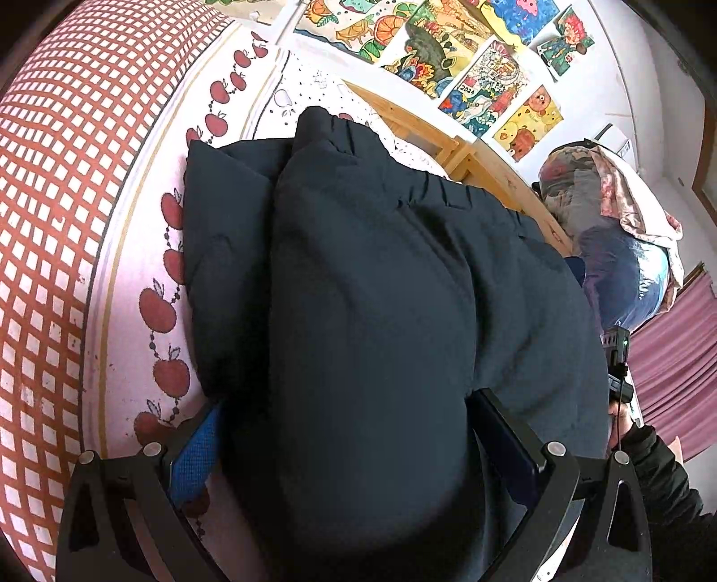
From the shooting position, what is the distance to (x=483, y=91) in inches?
24.76

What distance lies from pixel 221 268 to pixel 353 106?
250 mm

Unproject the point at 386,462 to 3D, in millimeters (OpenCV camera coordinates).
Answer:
(10, 45, 73)

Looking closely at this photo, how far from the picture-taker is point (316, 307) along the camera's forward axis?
0.09 meters

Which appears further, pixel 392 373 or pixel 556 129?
pixel 556 129

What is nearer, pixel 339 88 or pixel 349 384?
pixel 349 384

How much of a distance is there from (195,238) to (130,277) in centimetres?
3.4

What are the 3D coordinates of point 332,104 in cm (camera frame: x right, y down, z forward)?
(-2.2, -20.2, 21.3)

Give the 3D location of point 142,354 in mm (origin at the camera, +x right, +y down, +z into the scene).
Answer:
(-82, 17, 82)

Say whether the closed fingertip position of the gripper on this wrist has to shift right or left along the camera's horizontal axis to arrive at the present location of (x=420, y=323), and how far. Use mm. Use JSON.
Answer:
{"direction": "right", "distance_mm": 24}

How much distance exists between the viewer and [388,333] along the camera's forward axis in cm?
8.9

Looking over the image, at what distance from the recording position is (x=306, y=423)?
0.250 feet

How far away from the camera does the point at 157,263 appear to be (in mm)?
94

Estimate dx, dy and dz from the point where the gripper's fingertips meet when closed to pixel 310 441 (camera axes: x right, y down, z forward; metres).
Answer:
(-0.013, 0.004, -0.056)

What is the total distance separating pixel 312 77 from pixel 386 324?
24.9 cm

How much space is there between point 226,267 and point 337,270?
0.05m

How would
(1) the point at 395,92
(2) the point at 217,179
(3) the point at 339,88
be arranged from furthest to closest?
(1) the point at 395,92
(3) the point at 339,88
(2) the point at 217,179

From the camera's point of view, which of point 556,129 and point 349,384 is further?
point 556,129

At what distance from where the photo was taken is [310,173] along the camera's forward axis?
0.364 feet

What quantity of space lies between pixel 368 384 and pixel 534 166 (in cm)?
141.9

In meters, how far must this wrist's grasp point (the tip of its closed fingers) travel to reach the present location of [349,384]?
0.05

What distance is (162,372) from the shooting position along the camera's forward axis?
0.292 ft

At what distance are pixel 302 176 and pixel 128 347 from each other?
0.10m

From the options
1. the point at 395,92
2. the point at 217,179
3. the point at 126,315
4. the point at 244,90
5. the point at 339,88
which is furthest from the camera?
the point at 395,92

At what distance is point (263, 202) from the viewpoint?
11.6 centimetres

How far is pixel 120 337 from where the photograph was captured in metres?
0.07

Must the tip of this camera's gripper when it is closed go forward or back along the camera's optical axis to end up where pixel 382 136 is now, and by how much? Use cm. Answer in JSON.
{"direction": "forward", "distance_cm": 15.1}
